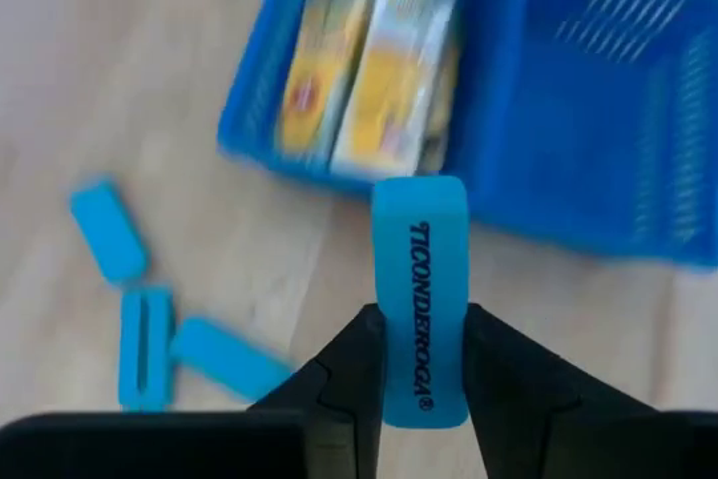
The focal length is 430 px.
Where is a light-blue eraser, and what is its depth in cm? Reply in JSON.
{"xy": [418, 300], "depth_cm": 9.2}
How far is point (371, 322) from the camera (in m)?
0.092
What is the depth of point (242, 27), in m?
0.241
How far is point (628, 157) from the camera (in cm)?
24.5
